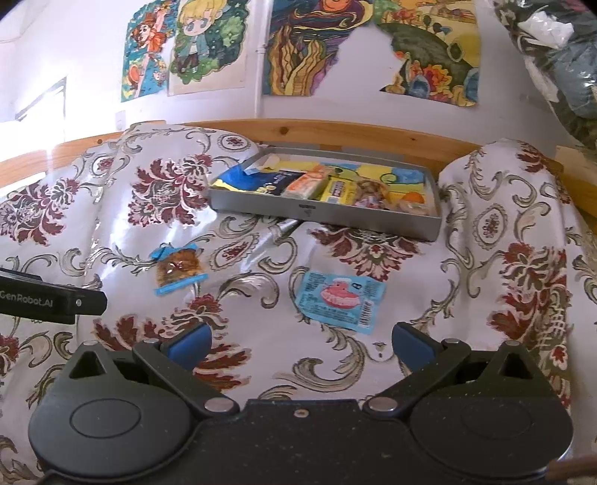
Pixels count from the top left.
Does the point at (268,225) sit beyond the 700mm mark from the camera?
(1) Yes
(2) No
(2)
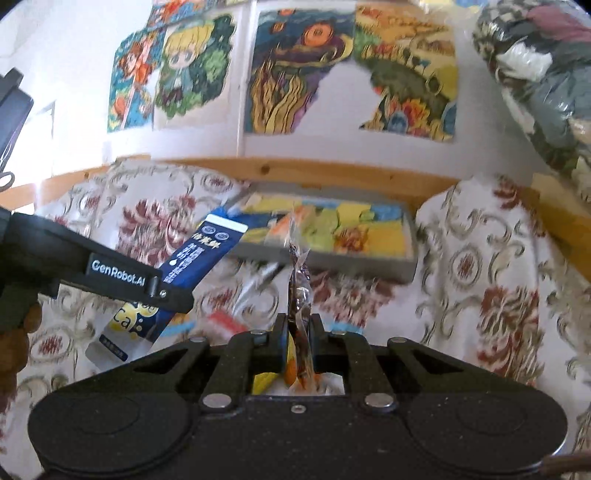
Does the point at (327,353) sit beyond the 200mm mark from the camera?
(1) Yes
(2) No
(2)
